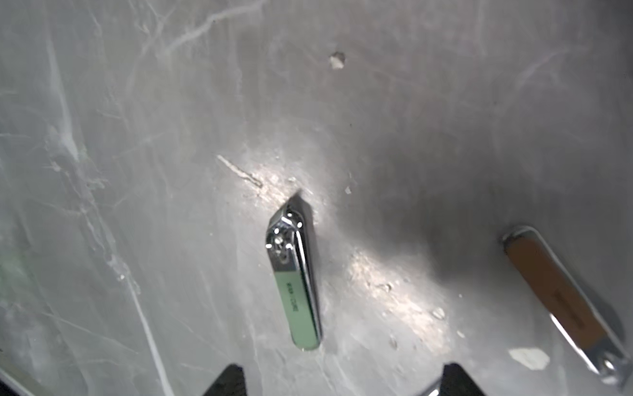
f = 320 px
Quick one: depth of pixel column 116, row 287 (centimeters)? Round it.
Maybe 15 centimeters.
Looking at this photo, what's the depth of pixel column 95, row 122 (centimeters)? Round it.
It's about 13 centimeters away.
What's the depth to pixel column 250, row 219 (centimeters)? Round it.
Its depth is about 13 centimeters.
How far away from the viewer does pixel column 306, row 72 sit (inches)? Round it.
That's 4 inches.
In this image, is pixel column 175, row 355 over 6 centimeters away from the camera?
yes
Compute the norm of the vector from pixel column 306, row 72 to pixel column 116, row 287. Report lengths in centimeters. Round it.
Around 13 centimeters.
